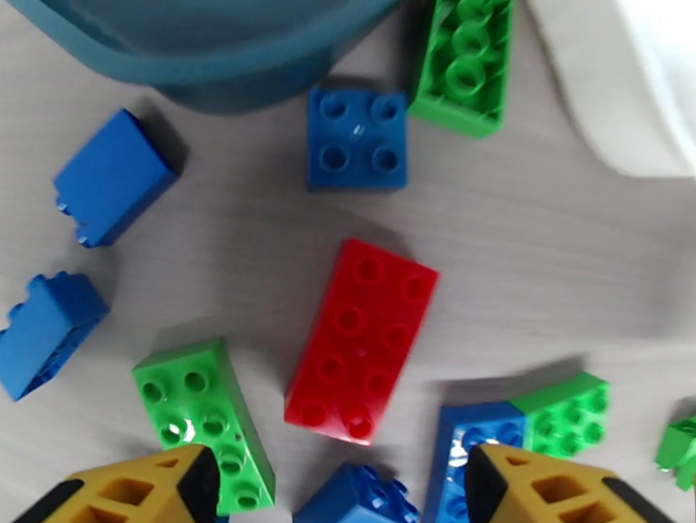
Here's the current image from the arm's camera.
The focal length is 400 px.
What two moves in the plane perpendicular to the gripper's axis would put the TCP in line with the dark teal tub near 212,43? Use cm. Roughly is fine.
4 cm left, then 11 cm up

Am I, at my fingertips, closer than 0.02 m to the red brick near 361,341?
no

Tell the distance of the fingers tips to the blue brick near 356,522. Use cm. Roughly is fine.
4 cm

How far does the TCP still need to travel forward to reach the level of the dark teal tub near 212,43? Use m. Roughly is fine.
0.09 m

